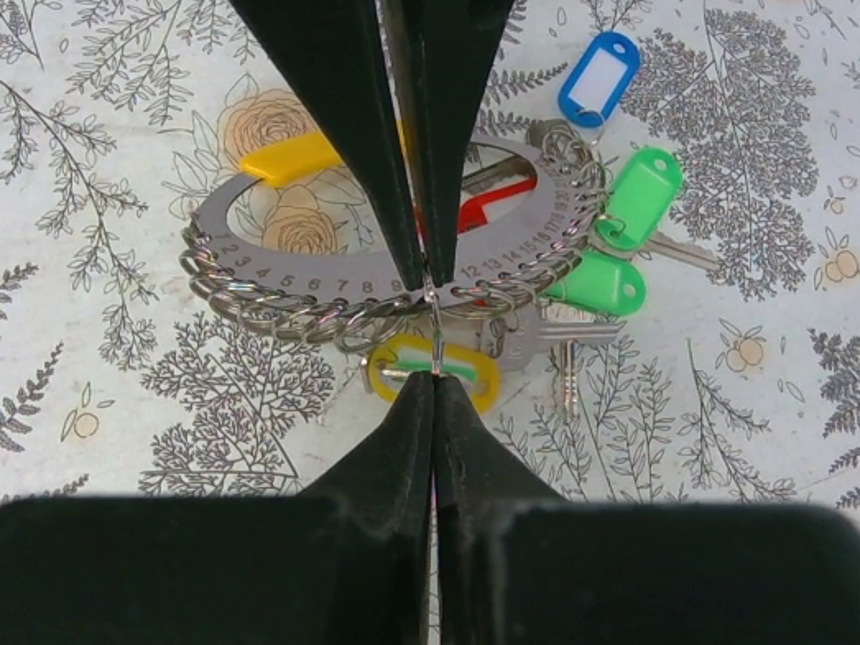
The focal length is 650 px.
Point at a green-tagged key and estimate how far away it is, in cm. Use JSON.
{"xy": [650, 181], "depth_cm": 24.6}
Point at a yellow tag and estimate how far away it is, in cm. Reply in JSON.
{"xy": [402, 346], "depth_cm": 18.8}
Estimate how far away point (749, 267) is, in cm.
24.9
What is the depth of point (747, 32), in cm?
27.8
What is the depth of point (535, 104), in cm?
25.3
